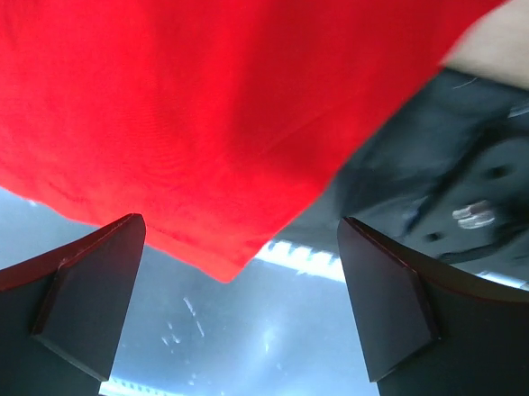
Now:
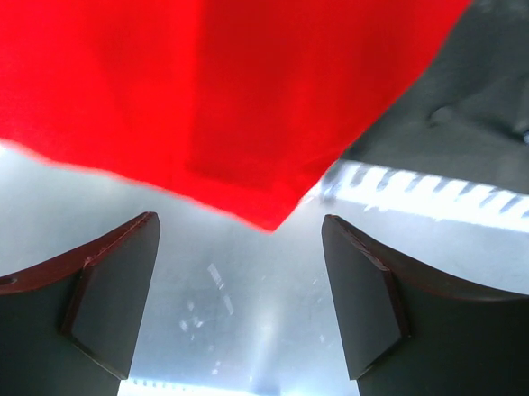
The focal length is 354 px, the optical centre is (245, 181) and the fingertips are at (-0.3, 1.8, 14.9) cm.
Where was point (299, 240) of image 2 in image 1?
[252, 289]
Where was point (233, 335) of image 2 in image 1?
[206, 353]
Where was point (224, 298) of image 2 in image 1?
[197, 323]
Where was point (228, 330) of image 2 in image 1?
[201, 349]
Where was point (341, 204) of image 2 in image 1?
[280, 267]
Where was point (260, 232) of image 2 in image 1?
[219, 281]
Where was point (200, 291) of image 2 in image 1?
[177, 315]
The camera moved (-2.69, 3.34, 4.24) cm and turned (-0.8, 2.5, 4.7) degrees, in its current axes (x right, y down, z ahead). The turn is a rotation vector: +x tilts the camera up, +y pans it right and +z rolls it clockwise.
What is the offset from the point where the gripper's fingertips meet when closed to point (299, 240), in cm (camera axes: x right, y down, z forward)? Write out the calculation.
Same point in image 1: (252, 289)
Lens distortion: small
Without the rotation = (252, 289) rotated by (0.8, -2.5, -4.7) degrees = (245, 283)
Shift in x = 245 - 299 = -54 px
Pixels from centre = 245 - 245 = 0 px
Depth = (focal length * move right - pixels from centre * move ahead) / shift = (354 * (-2.69) - 0 * 4.24) / (-54) = (-952.26 - 0) / (-54) = -952.26 / (-54) = 17.6 cm
Right of the camera = (x - centre x) * depth / focal length = (299 - 245) * 17.6 / 354 = 2.7 cm
Down from the camera = (y - centre y) * depth / focal length = (240 - 181) * 17.6 / 354 = 2.9 cm
From the fingertips = (right, down, depth) - fingertips = (2.7, 2.9, 17.6) - (-0.3, 1.8, 14.9) = (3.0, 1.1, 2.7) cm
Between the fingers? no
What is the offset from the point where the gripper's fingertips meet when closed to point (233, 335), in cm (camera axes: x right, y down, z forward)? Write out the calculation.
Same point in image 1: (206, 353)
Lens distortion: small
Without the rotation = (206, 353) rotated by (0.8, -2.5, -4.7) degrees = (205, 351)
Shift in x = 205 - 233 = -28 px
Pixels from centre = 205 - 245 = -40 px
Depth = (focal length * move right - pixels from centre * move ahead) / shift = (354 * (-2.69) - (-40) * 4.24) / (-28) = (-952.26 - (-169.6)) / (-28) = -782.66 / (-28) = 28.0 cm
Right of the camera = (x - centre x) * depth / focal length = (233 - 245) * 28.0 / 354 = -0.9 cm
Down from the camera = (y - centre y) * depth / focal length = (335 - 181) * 28.0 / 354 = 12.2 cm
From the fingertips = (right, down, depth) - fingertips = (-0.9, 12.2, 28.0) - (-0.3, 1.8, 14.9) = (-0.6, 10.4, 13.1) cm
Between the fingers? no
